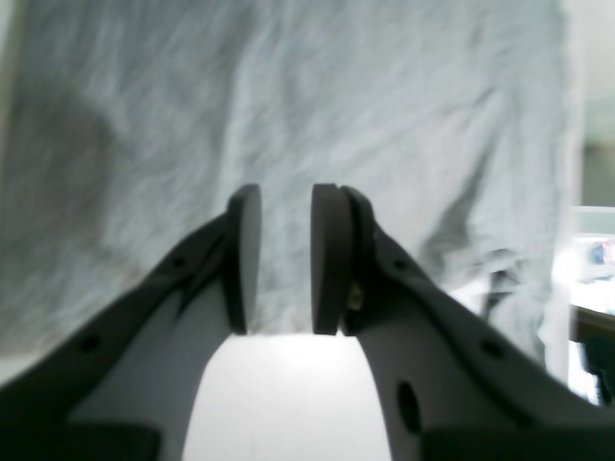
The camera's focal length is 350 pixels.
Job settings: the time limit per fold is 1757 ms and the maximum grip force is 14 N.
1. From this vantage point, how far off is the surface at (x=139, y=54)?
approximately 124 millimeters
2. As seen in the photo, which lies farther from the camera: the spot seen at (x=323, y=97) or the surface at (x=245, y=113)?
the spot seen at (x=323, y=97)
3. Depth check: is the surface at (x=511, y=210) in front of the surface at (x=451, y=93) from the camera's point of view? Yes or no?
no
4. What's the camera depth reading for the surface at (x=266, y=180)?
approximately 167 millimeters
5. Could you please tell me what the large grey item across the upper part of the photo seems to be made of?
Soft fabric
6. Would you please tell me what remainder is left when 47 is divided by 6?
Dividing 47 by 6 leaves a remainder of 5.
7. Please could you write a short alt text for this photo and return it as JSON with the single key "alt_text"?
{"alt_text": "Dark gripper fingers reaching towards grey cloth on a white surface"}
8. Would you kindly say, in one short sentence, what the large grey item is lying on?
The grey item is lying on a white surface.
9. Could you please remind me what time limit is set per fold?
1757 ms
